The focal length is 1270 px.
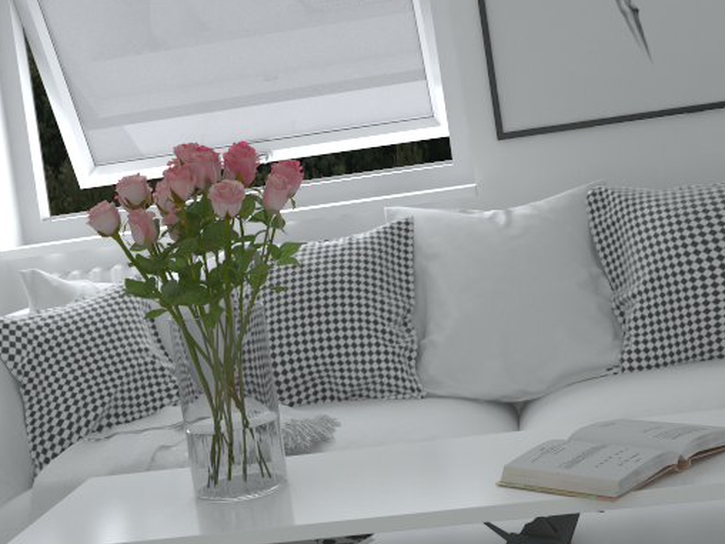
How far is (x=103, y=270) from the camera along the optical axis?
3.68 m

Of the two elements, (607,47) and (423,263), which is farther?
(607,47)

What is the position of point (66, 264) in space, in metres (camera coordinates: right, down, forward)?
(-0.89, -0.02, 3.79)

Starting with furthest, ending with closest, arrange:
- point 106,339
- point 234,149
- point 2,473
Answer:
point 106,339, point 2,473, point 234,149

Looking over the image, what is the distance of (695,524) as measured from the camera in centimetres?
211

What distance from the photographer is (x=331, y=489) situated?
6.95ft

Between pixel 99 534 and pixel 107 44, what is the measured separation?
2.32m

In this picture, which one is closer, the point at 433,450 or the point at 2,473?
the point at 433,450

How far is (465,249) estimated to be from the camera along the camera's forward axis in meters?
3.17

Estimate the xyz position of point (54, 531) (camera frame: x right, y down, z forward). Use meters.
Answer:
(-0.50, 0.42, 2.10)

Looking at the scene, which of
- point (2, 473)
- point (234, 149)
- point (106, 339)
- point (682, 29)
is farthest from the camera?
point (682, 29)

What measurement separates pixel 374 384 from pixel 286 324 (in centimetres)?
27

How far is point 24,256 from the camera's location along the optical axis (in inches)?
147

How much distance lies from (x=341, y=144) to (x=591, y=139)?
3.08ft

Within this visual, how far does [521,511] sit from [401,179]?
198 cm

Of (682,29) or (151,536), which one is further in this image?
(682,29)

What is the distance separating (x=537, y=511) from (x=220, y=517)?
19.9 inches

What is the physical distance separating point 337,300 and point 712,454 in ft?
4.37

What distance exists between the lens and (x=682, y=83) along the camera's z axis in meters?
3.50

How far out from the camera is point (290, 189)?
217 cm

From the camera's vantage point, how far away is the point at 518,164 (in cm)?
359

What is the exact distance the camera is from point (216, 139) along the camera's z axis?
4206 millimetres

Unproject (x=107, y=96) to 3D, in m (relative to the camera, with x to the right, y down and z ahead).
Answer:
(-0.84, -0.58, 4.13)
